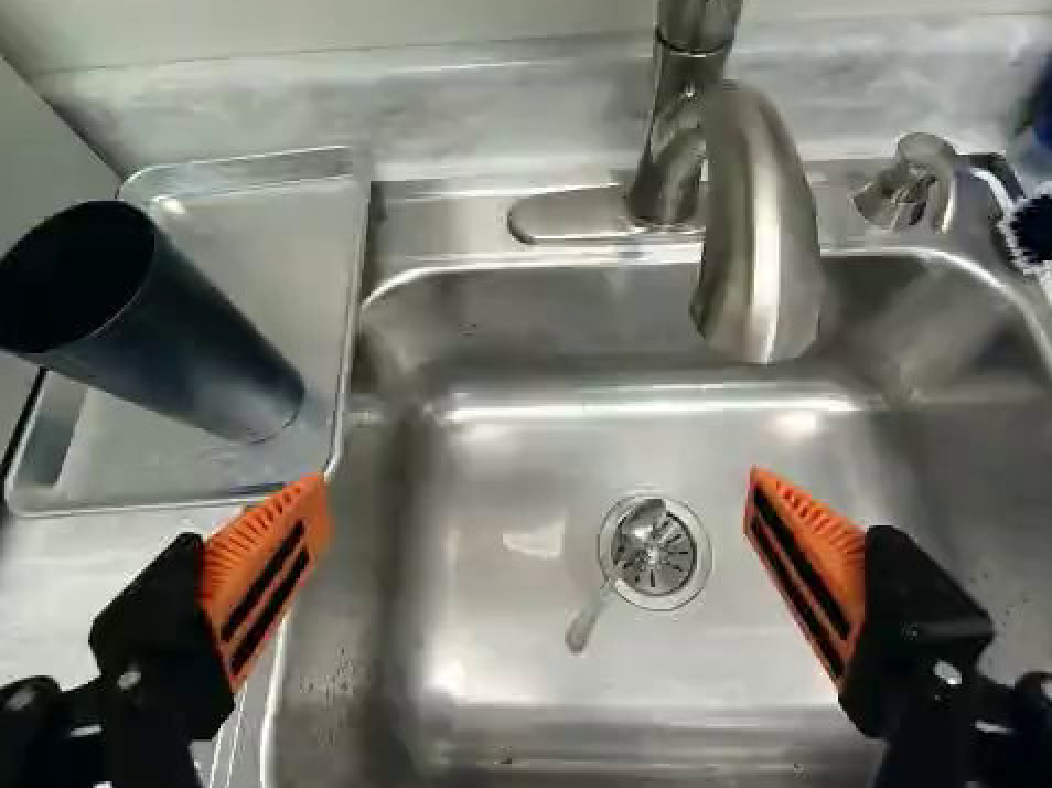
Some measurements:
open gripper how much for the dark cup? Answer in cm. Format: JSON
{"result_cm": 8.3}
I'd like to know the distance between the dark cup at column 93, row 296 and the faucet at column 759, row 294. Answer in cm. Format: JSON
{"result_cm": 34.5}
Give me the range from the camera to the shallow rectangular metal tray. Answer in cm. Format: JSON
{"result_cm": 48.4}
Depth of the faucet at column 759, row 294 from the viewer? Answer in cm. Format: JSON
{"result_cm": 20.0}
